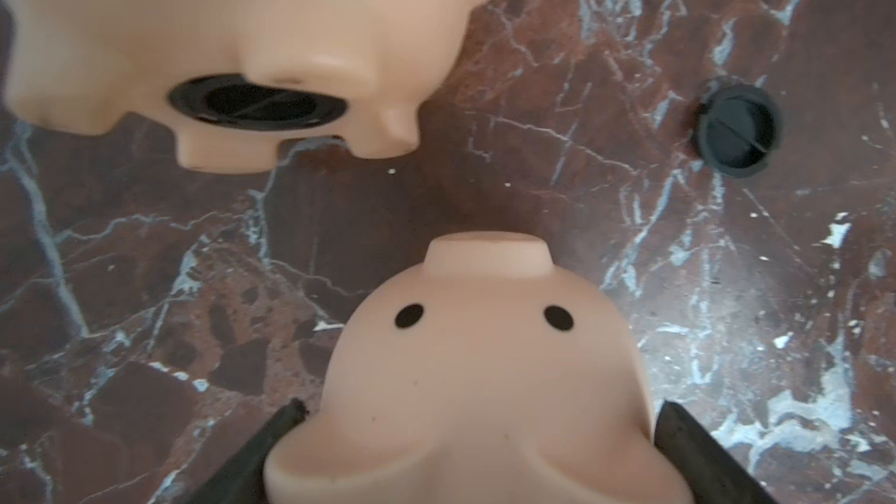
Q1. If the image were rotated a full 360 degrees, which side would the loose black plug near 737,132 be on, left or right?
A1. right

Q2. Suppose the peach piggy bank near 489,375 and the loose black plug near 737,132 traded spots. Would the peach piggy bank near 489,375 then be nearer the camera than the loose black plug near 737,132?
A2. no

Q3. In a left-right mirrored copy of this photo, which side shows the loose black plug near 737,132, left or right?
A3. left

